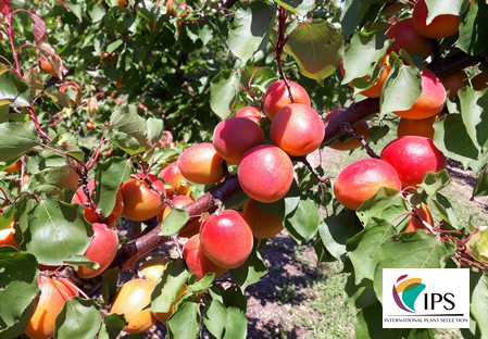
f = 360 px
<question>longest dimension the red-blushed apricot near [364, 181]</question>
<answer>roughly 5.6 centimeters</answer>
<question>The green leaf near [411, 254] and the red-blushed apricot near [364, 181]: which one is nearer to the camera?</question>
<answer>the green leaf</answer>
